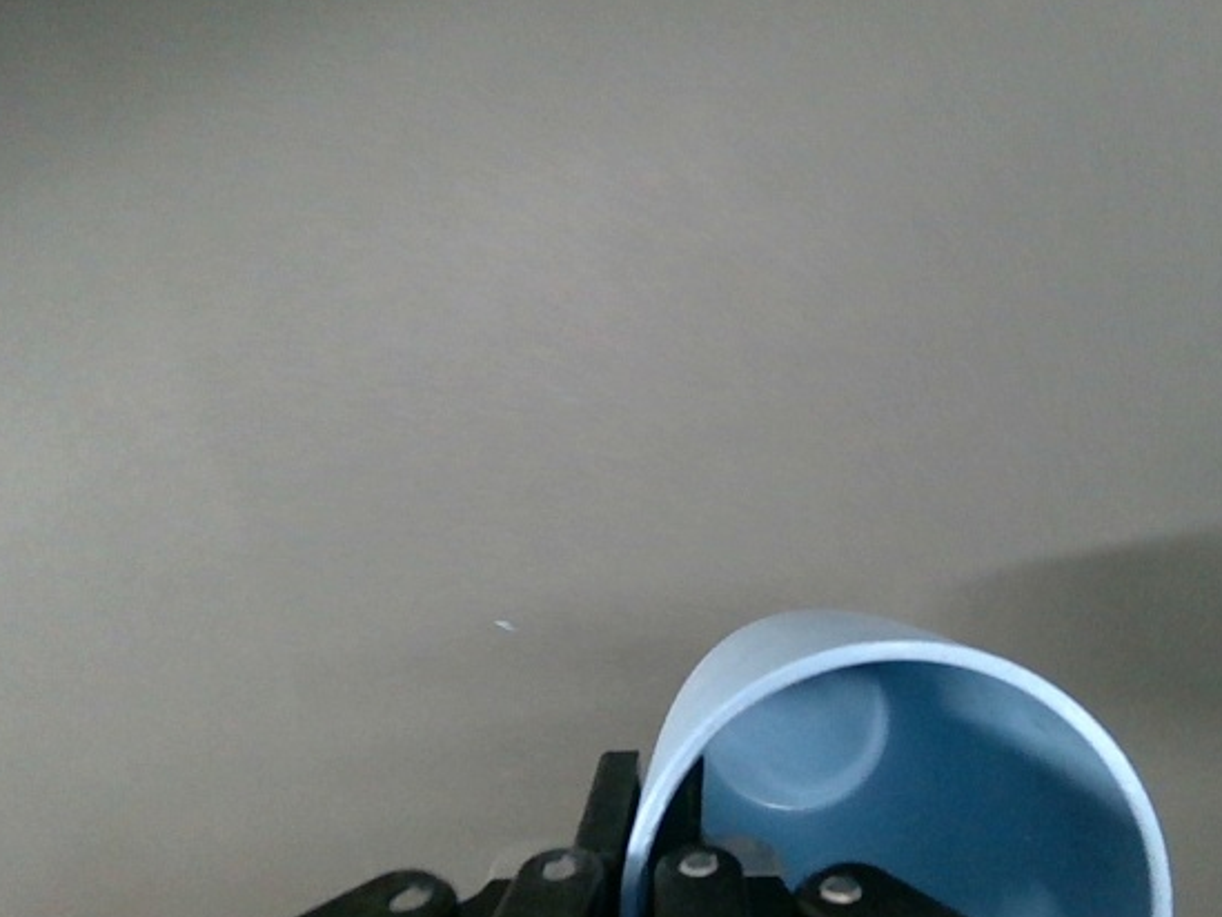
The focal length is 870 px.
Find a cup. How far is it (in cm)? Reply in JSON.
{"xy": [924, 817], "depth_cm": 19.4}
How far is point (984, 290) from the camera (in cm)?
29.1
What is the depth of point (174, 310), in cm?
42.2
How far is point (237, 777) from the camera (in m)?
0.48
